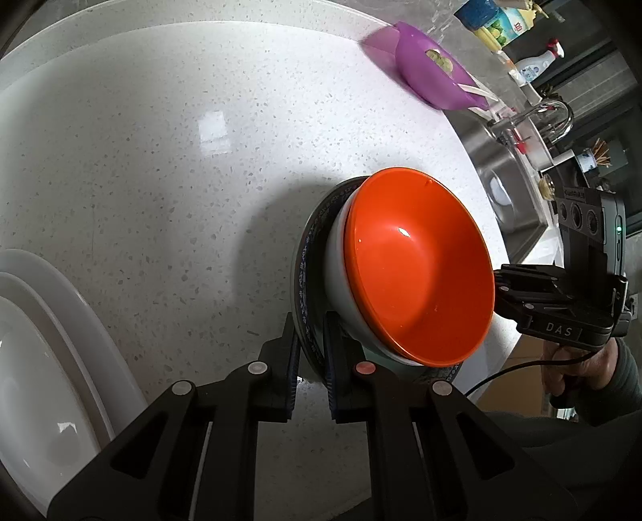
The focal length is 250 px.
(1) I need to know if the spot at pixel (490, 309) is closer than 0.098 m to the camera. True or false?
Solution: false
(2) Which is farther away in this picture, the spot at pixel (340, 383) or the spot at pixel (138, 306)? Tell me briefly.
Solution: It's the spot at pixel (138, 306).
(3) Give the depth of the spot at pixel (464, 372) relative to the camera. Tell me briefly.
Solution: Close to 0.25 m.
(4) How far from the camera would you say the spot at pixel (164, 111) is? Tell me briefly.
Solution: It's about 0.16 m away.
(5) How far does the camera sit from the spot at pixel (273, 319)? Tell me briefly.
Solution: That's 0.17 m.
